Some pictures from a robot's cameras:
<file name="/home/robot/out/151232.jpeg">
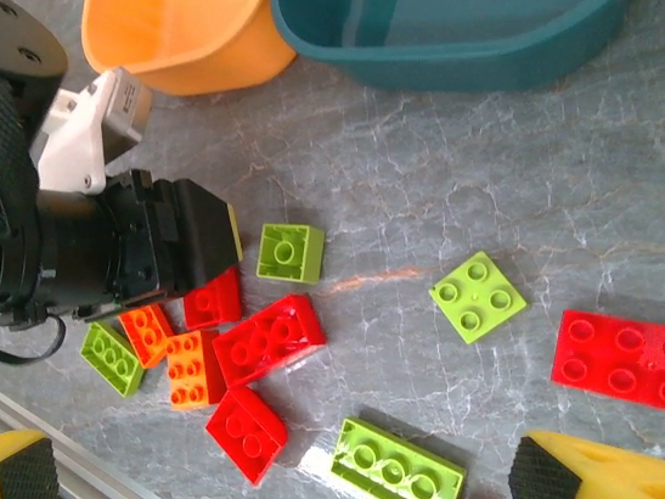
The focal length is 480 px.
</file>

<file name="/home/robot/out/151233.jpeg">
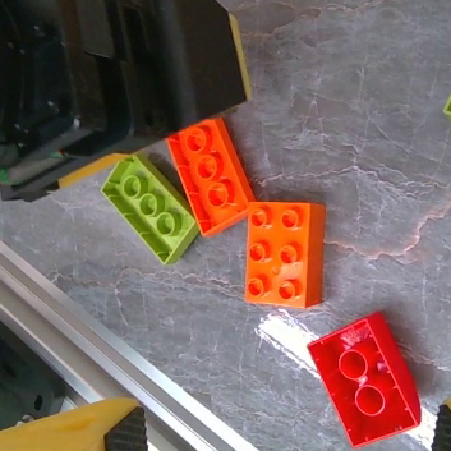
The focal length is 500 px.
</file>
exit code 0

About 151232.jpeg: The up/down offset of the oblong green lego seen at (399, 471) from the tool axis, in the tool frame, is 12.3 cm down.
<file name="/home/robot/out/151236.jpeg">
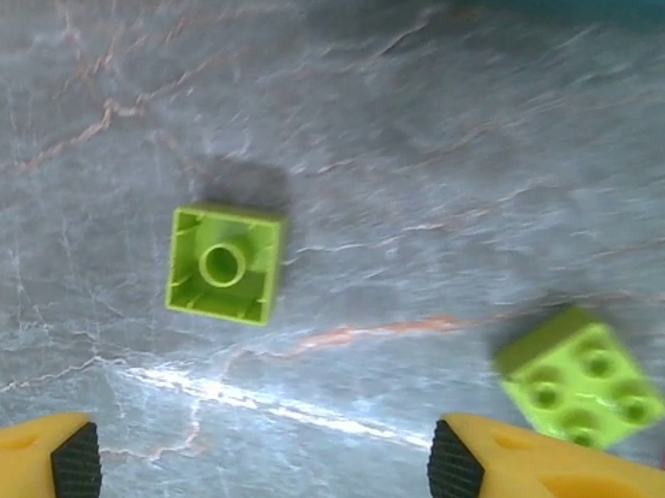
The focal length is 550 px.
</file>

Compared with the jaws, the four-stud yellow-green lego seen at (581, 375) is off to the right.
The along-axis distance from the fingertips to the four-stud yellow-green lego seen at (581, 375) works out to 5.1 cm.
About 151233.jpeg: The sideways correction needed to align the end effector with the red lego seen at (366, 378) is 3.3 cm right.
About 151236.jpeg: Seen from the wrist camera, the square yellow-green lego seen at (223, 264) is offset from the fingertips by 1.2 cm left.
